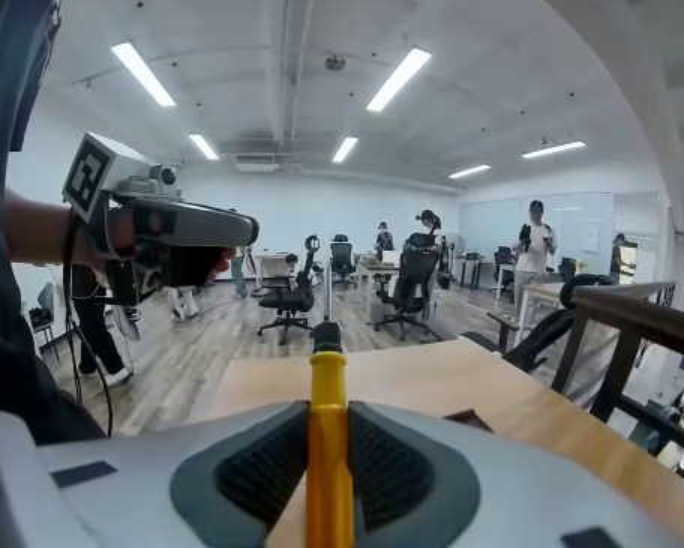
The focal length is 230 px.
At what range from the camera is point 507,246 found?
4793 millimetres

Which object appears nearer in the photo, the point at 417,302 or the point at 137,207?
the point at 137,207

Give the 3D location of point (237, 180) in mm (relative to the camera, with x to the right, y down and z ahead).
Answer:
(-2485, -2290, 4969)

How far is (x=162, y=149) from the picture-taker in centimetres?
364.4

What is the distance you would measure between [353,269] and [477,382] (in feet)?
15.488

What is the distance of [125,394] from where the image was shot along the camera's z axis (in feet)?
3.867

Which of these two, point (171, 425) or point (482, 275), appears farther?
point (482, 275)

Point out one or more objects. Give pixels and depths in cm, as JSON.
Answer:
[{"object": "yellow screwdriver", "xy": [329, 461], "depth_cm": 8.7}]

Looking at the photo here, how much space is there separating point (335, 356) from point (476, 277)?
6484 mm

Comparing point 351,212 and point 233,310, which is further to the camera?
point 351,212

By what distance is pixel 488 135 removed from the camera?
4.351 meters

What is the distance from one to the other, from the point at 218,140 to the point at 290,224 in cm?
256.9

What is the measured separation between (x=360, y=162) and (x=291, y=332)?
15.152ft

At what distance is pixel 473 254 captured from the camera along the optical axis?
5.444 metres

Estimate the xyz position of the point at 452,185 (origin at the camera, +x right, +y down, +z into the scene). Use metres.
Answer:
(3.130, -2.527, 5.954)

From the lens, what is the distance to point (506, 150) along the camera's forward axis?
4.459m

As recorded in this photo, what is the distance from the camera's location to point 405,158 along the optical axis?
562.3 cm

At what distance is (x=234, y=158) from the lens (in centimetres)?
466.1
